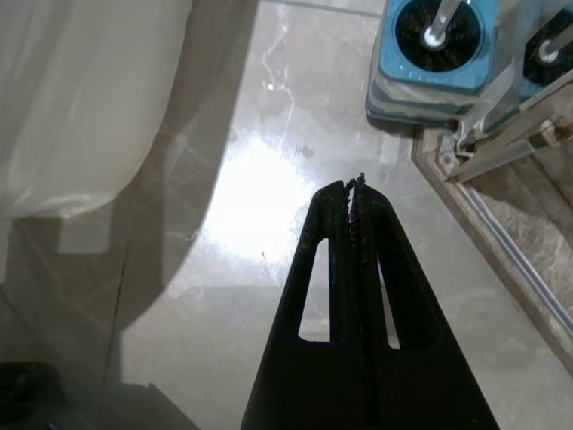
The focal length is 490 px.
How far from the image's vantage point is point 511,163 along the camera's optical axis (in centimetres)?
56.2

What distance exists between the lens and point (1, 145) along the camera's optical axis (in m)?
0.315

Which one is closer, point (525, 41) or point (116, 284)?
point (525, 41)

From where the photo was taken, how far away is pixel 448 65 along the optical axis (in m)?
0.448

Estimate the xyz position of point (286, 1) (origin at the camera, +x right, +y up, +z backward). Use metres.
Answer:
(0.001, 0.280, -0.638)

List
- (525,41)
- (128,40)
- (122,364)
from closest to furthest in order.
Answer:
(525,41)
(128,40)
(122,364)

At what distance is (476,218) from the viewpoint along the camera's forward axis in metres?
0.556

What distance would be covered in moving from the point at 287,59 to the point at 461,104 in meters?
0.249

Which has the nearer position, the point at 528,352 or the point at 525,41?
the point at 525,41

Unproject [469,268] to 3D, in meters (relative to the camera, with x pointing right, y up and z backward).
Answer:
(0.225, -0.065, -0.588)

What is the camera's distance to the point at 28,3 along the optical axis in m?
0.274

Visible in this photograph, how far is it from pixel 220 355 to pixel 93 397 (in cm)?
16.7

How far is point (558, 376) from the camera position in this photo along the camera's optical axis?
0.568 metres

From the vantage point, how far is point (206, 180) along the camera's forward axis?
0.622 m

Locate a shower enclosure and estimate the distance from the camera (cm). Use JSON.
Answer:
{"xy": [569, 101], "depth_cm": 29.7}

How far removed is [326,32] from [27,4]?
16.70 inches

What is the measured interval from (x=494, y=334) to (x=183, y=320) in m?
0.385

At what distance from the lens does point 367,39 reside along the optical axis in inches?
24.61
